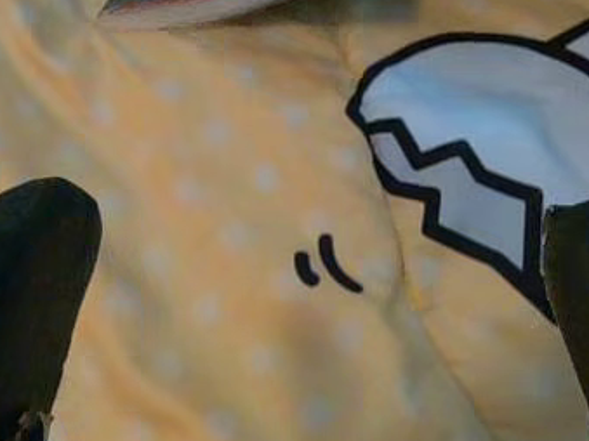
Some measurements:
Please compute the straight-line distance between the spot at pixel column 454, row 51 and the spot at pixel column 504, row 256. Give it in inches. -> Roughly 3.2 inches in a straight line.
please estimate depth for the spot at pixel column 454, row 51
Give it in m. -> The camera is 0.271 meters from the spot at pixel column 454, row 51.
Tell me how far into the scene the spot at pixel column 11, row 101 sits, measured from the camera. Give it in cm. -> That's 26.6 centimeters.
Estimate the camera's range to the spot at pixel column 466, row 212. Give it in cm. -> About 25.0 centimeters.
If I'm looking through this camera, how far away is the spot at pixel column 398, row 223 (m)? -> Looks like 0.251 meters.
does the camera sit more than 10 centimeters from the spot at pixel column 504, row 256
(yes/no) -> yes
